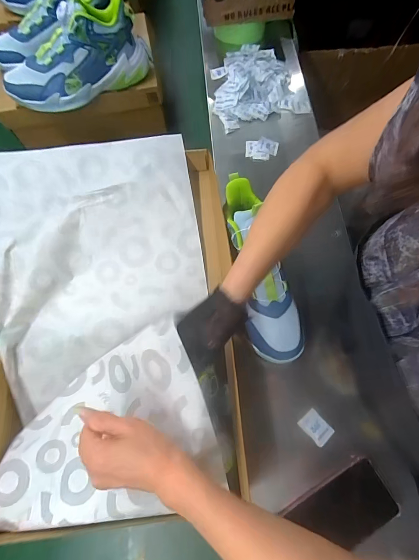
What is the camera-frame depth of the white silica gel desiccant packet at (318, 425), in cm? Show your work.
Opposite edges: (304, 415), (328, 440)
Real size across the line of sight ≈ 5.2 cm
Size in pixels = sqrt((328 - 304)^2 + (440 - 415)^2) = 35 px
Focal length ≈ 320 px
Distance = focal length * real size / size in pixels = 320 * 5.2 / 35 = 47.5 cm
